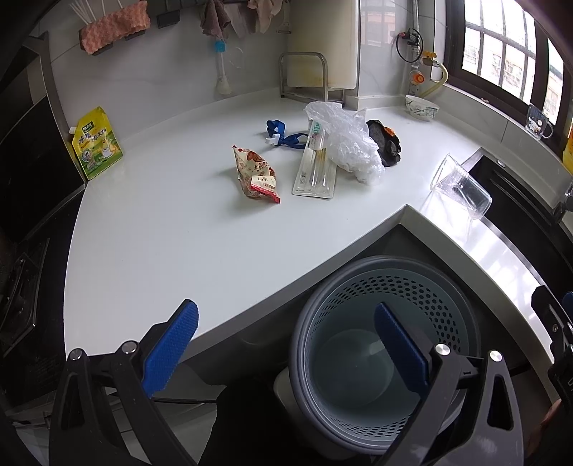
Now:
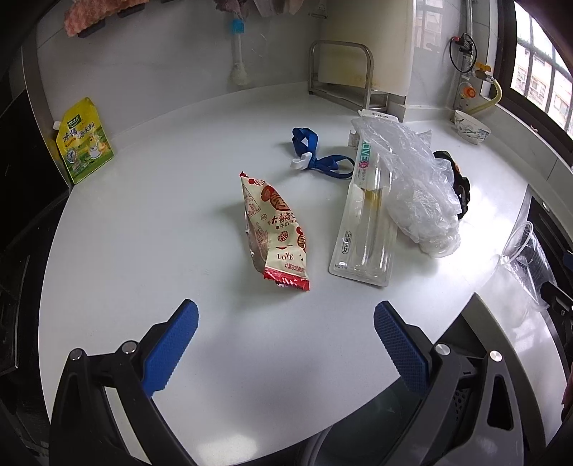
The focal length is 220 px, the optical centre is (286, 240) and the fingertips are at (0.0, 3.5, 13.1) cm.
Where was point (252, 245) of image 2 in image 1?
[242, 185]
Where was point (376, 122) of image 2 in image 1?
[315, 104]
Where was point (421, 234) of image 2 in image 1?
[349, 164]
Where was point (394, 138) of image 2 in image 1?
[325, 112]
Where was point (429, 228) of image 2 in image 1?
[353, 158]
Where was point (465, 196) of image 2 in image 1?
[395, 148]
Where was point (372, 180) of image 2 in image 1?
[320, 143]
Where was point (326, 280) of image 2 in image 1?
[290, 198]
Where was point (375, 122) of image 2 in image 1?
[314, 105]
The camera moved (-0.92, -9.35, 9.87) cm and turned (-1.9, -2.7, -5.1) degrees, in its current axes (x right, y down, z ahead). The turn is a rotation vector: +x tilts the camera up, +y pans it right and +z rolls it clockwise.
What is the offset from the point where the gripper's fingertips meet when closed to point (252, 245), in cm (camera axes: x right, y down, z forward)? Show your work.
Same point in image 1: (242, 185)
Lens distortion: small
Corrected for the turn = (242, 185) rotated by (1.9, 2.7, 5.1) degrees = (258, 174)
Parallax in y = 174 - 245 = -71 px
Pixels from centre = 174 - 240 = -66 px
Depth = (focal length * move down - pixels from centre * move ahead) / parallax = (220 * (-9.35) - (-66) * 9.87) / (-71) = (-2057 - (-651.42)) / (-71) = -1405.58 / (-71) = 19.8 cm
Right of the camera = (x - centre x) * depth / focal length = (252 - 286) * 19.8 / 220 = -3.1 cm
Down from the camera = (y - centre y) * depth / focal length = (245 - 240) * 19.8 / 220 = 0.5 cm
From the fingertips = (right, down, depth) - fingertips = (-3.1, 0.5, 19.8) - (0.0, 3.5, 13.1) = (-3.1, -3.0, 6.7) cm
If I closed now, would that point be between the fingertips? no
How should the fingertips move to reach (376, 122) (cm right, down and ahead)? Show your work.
Same point in image 1: (315, 104)
Lens distortion: too large to triangulate
Depth ~ 15.4 cm
Right of the camera ~ 7.6 cm
Down from the camera ~ -9.9 cm
From the fingertips = (right, down, depth) - fingertips = (7.6, -9.9, 15.4) - (0.0, 3.5, 13.1) = (7.6, -13.4, 2.3) cm
If I closed now, would that point be between the fingertips? no
